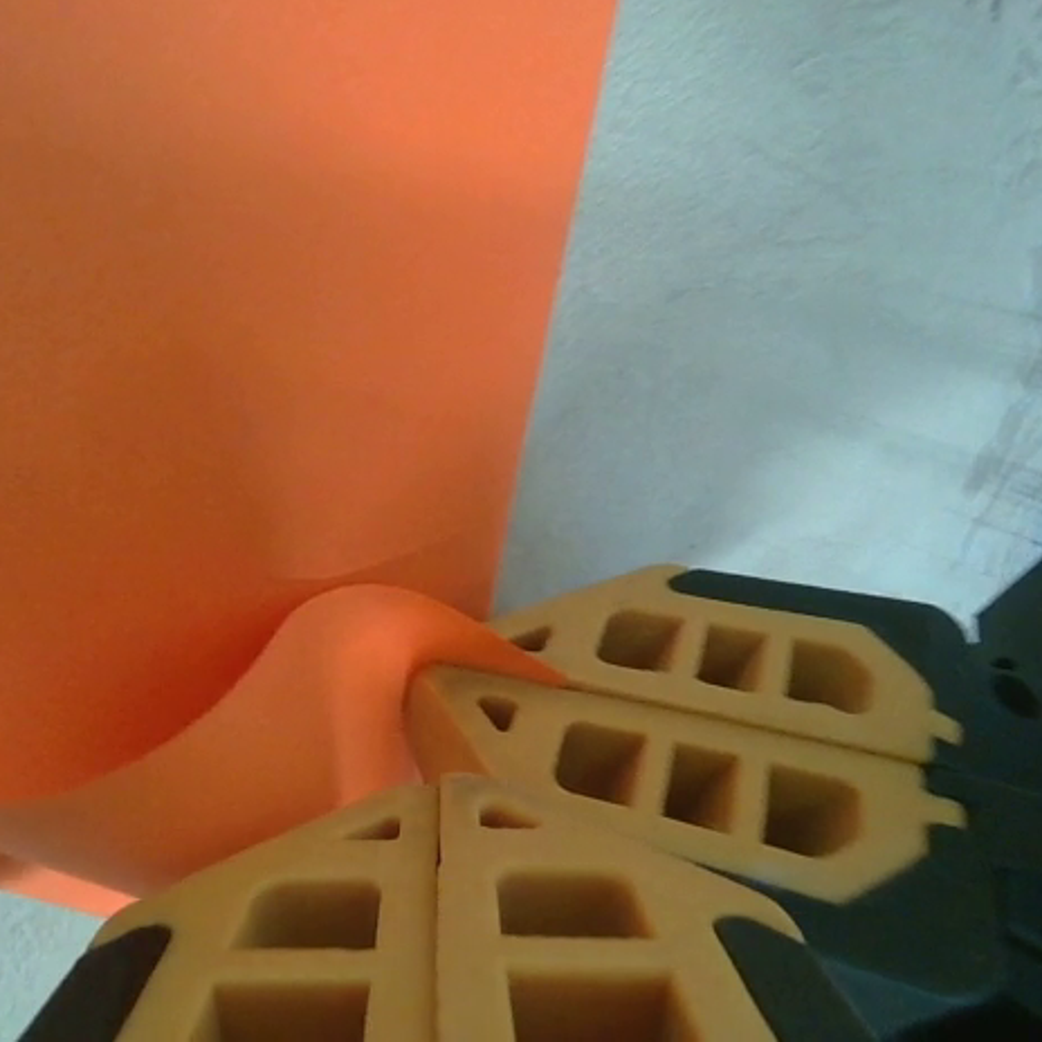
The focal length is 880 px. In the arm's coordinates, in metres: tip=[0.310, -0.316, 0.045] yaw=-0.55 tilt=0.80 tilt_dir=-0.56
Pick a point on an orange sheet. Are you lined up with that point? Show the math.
Orange sheet: pixel (138, 279)
Where the gripper would land if lowered vertically: (298, 714)
Offset right in the picture: about -0.012 m
Offset up in the picture: about 0.055 m
Picture right, in the arm's axes = (cos(yaw), sin(yaw)) = (cos(-0.55), sin(-0.55)) = (0.853, -0.523)
Picture up, in the arm's axes = (-sin(yaw), cos(yaw)) = (0.523, 0.853)
Move = offset right * picture right + offset up * picture up = -0.012 * (0.853, -0.523) + 0.055 * (0.523, 0.853) = (0.019, 0.053) m
Target = tip + move = (0.310, -0.316) + (0.019, 0.053) = (0.329, -0.263) m
Length of the move = sqrt(0.019^2 + 0.053^2) = 0.056 m
Lined up (within 0.02 m)? 0.056 >= 0.02, so no
